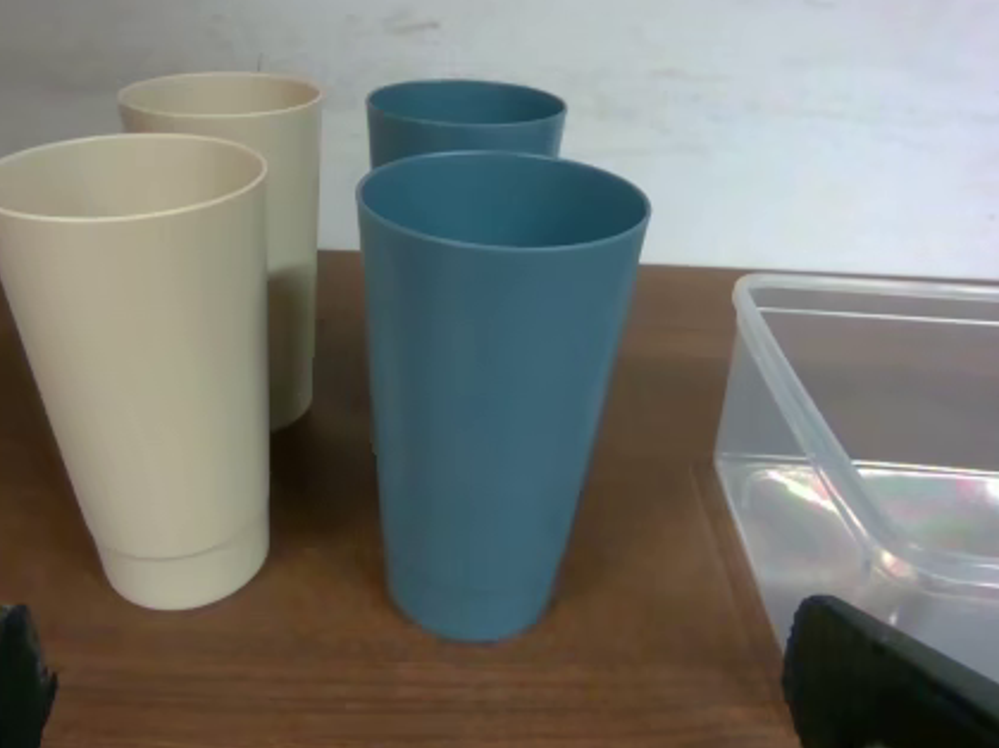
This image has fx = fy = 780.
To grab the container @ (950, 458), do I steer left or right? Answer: Right
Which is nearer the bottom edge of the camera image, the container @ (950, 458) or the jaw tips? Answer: The jaw tips
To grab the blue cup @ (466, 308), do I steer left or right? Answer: Right
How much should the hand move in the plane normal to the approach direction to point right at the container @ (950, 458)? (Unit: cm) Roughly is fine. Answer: 27 centimeters to the right and 14 centimeters down
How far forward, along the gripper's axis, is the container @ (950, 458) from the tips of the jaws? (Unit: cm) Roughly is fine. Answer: 26 centimeters
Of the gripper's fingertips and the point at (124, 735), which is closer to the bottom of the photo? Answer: The point at (124, 735)
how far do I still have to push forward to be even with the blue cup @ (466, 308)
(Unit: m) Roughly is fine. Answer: 0.13 meters
